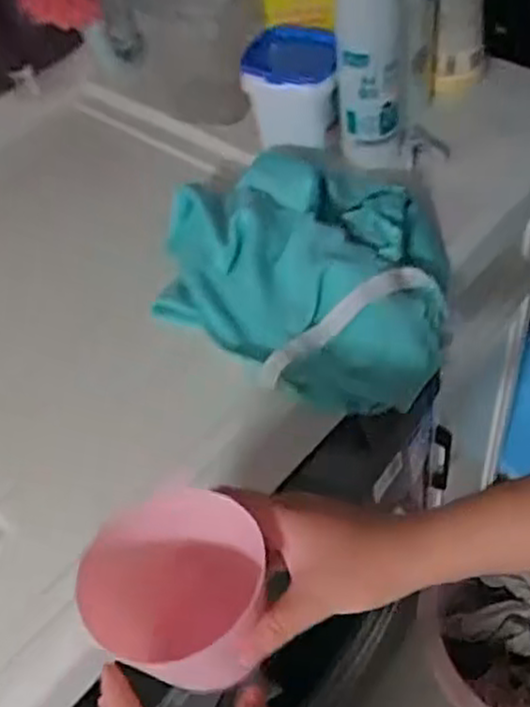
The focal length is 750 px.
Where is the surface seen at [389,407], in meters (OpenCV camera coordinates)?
(0.109, 0.048, 0.637)

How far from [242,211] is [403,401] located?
0.24 m

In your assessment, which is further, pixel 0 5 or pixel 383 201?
pixel 0 5

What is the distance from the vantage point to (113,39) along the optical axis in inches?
35.67

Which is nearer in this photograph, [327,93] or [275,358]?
[275,358]

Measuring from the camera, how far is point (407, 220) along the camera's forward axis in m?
0.71

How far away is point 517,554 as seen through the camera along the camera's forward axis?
1.380 ft

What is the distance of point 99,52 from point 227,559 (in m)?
0.65

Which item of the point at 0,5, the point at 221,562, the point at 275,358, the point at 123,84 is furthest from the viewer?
the point at 123,84

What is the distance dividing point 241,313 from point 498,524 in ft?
1.15

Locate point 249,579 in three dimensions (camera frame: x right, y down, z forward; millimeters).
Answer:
(-11, 154, 493)

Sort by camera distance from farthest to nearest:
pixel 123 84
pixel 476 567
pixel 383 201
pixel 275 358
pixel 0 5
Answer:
pixel 123 84 → pixel 0 5 → pixel 383 201 → pixel 275 358 → pixel 476 567

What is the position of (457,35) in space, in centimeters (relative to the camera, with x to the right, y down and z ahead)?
(20.7, -33.0, 82.8)

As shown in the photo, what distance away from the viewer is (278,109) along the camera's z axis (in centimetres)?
78.6

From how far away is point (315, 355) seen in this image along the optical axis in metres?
0.63

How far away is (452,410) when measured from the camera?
3.759 ft

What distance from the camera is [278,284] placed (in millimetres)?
712

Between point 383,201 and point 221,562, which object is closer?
point 221,562

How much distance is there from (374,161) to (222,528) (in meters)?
0.47

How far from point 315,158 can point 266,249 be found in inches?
4.42

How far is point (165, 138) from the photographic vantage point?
89.4 cm

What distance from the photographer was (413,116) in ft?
2.68

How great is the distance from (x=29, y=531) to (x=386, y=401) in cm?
31.5
